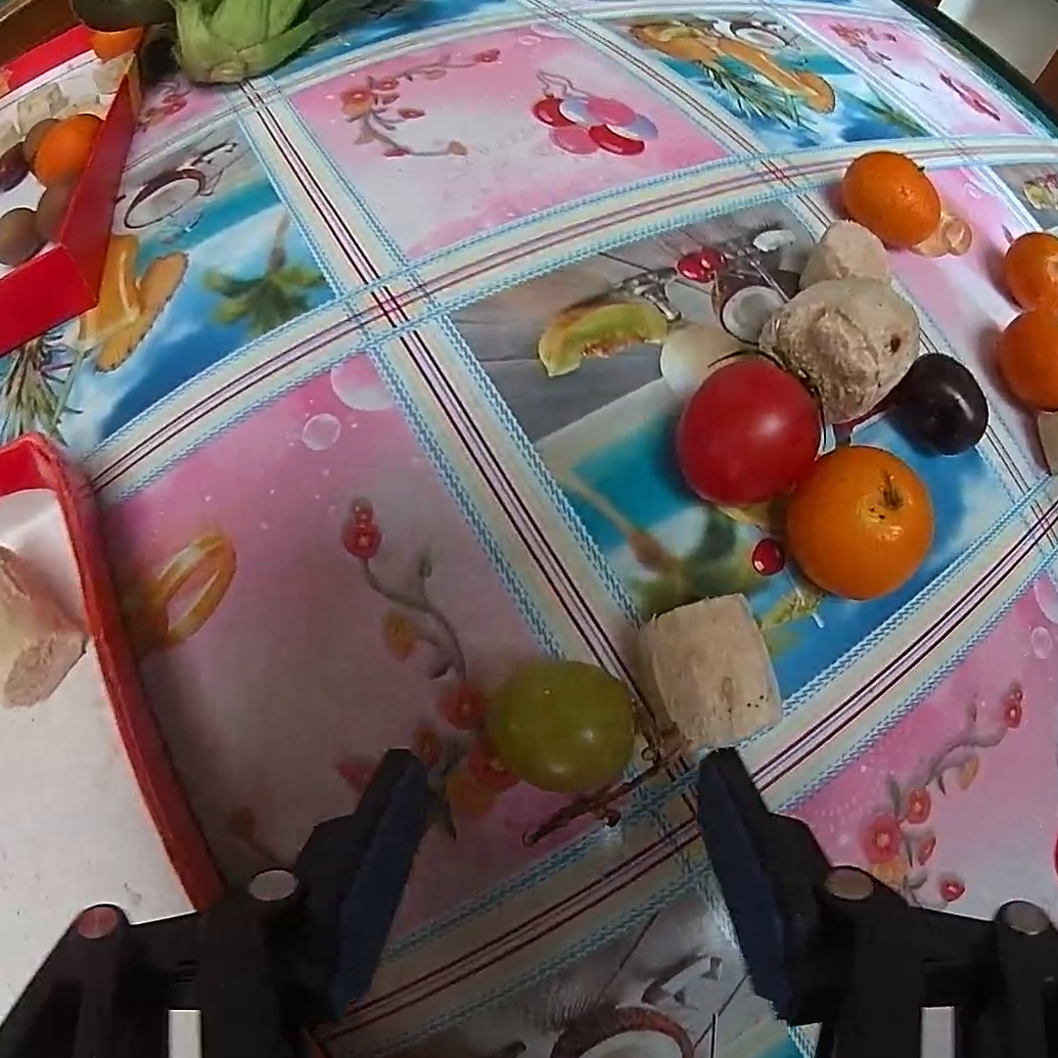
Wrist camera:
Prompt: Estimate the width of the beige chunk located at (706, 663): is it above 2 inches? Answer yes or no.
Response: no

Prompt: Looking at the picture, is the red tomato located at (746, 433) down or up from the beige chunk? Just say which.
Response: up

